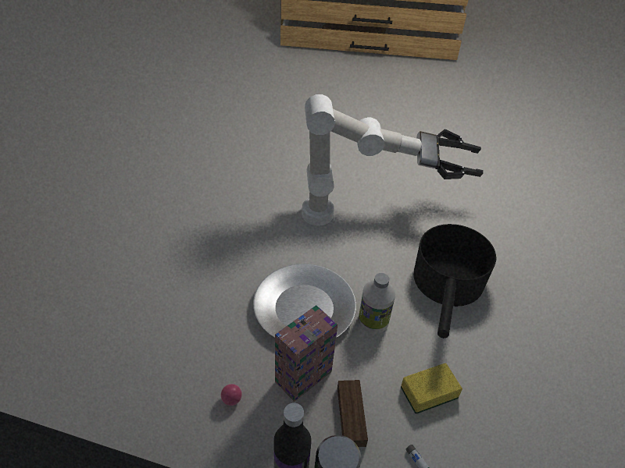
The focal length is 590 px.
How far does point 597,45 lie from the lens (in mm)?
2222

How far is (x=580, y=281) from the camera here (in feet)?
4.53

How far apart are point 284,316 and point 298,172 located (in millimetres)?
493

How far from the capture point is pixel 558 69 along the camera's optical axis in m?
2.08

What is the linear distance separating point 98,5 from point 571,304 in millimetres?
2003

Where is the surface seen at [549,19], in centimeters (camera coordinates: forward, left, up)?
(236.5, -95.8, 87.0)

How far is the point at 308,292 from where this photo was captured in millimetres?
1316

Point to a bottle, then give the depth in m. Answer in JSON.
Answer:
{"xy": [376, 304], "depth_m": 1.181}

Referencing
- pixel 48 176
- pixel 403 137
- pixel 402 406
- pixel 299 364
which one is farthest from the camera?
pixel 48 176

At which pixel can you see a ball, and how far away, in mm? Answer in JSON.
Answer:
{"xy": [231, 395], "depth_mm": 1094}

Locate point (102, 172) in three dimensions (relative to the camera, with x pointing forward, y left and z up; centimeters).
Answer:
(157.8, 56.6, 16.5)

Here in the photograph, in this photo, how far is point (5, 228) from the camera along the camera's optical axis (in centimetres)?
141.6

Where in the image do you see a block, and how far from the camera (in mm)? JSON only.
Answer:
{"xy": [352, 412], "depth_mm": 1090}

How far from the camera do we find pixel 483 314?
1299mm

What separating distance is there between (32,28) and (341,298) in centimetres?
162.1

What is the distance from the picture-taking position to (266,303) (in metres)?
1.28

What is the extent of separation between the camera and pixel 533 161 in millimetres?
1700

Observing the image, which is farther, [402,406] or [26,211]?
[26,211]

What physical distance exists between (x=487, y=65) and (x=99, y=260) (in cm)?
148.6

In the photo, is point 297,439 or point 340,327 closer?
point 297,439
